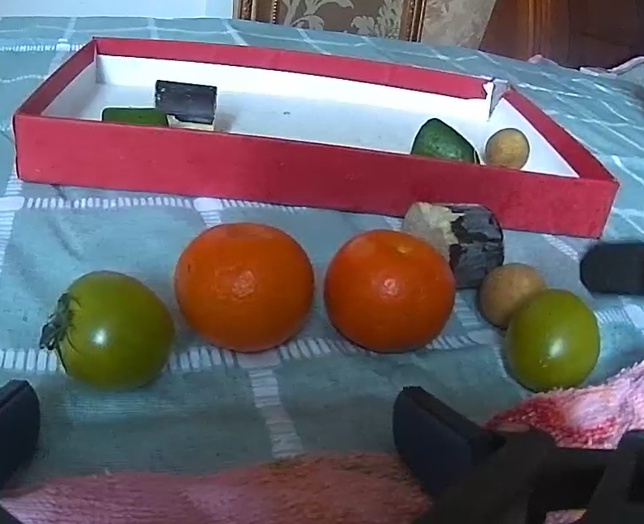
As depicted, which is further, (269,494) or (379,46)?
(379,46)

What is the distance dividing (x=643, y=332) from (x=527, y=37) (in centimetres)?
107.0

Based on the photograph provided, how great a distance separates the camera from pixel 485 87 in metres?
0.451

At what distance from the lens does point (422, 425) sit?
0.418ft

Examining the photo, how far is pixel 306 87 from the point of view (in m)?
0.425

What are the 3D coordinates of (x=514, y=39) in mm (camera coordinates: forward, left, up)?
(1176, -420, 457)

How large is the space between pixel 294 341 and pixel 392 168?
0.359 ft

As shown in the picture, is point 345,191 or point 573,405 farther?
point 345,191

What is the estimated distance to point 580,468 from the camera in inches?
3.55

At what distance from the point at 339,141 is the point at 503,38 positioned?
3.298ft

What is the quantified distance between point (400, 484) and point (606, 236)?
0.251 m

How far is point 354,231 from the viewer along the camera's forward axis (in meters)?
0.270

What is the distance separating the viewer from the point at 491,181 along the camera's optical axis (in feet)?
0.922

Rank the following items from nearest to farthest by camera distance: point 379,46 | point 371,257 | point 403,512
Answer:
1. point 403,512
2. point 371,257
3. point 379,46

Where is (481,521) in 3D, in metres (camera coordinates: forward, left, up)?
(0.074, -0.022, -0.034)

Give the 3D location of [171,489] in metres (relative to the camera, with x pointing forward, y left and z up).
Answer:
(0.122, 0.031, -0.050)

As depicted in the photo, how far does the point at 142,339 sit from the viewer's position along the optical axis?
153mm

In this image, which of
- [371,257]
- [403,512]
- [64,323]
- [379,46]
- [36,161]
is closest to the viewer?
[403,512]

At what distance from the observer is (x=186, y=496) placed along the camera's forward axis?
0.121 metres

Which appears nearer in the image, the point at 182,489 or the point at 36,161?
the point at 182,489

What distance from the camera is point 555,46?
1.212m

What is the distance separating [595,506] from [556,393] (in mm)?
97

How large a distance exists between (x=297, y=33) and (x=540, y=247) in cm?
47.9
